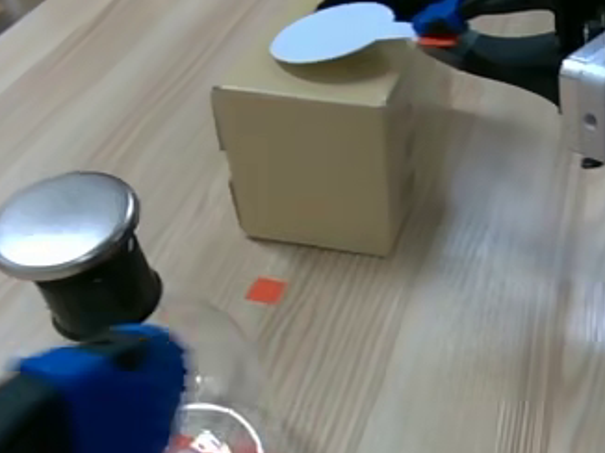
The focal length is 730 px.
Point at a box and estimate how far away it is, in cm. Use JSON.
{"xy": [329, 143], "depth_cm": 38.9}
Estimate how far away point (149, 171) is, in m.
0.518
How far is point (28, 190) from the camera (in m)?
0.245
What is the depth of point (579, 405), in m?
0.360
